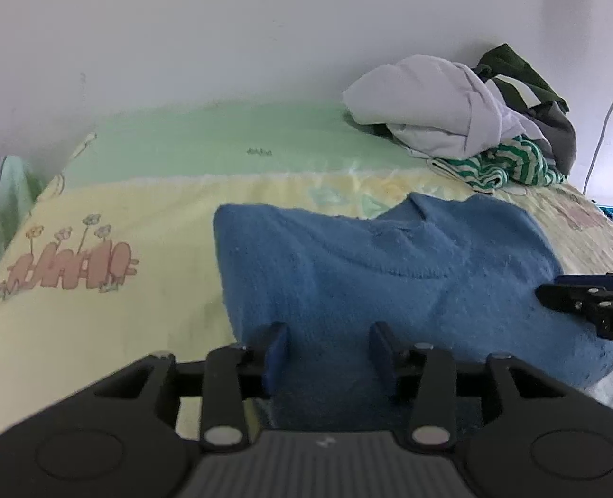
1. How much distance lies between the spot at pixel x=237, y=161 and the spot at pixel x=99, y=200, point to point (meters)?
about 0.160 meters
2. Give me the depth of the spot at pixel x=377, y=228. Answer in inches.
about 7.9 inches
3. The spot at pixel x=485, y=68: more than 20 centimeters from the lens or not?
yes
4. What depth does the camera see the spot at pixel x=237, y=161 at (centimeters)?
about 38.8 centimeters
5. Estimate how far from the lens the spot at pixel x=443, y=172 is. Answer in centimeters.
about 42.4 centimeters
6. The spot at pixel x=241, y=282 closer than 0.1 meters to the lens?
no
